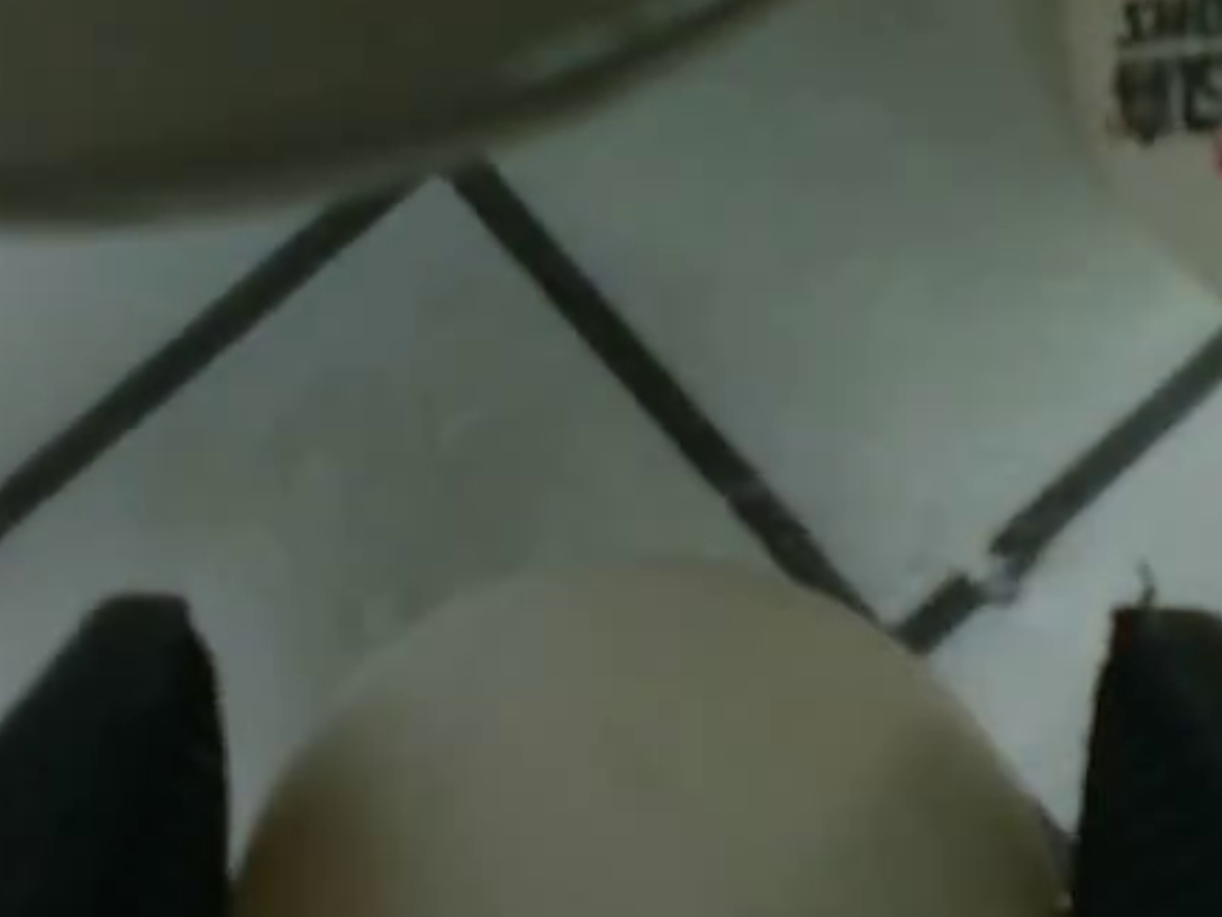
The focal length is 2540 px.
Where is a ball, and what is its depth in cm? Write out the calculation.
Pixel: (647, 873)
Opposite edges: (246, 859), (1051, 859)
Span in pixels = 1051 - 246 = 805 px
Actual span ≈ 3.6 cm
Distance = focal length × actual span / span in pixels = 2540 × 3.6 / 805 = 11.4 cm
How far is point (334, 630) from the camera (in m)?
0.140
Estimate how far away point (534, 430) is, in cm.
14.3
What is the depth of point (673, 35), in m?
0.058
